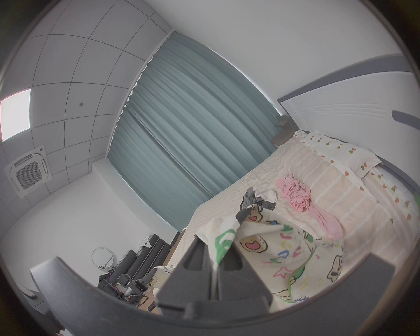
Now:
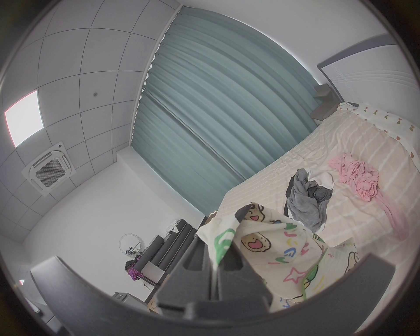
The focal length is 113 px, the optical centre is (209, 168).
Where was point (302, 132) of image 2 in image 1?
[263, 155]
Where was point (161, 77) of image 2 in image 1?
[144, 97]
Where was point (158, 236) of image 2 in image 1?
[131, 251]
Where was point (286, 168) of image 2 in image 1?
[245, 186]
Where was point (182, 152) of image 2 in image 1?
[157, 169]
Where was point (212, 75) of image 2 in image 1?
[188, 102]
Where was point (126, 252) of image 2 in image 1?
[99, 266]
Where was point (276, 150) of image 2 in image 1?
[241, 170]
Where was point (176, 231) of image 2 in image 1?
[149, 246]
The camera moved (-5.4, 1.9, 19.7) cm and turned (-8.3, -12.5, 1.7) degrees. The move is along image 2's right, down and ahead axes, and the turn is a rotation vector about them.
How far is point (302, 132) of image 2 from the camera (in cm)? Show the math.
Same point in image 1: (263, 155)
Lens distortion: too large to triangulate
Estimated depth ≈ 114.8 cm
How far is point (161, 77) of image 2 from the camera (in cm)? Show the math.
Same point in image 1: (144, 97)
Lens distortion: too large to triangulate
Estimated depth ≈ 149.3 cm
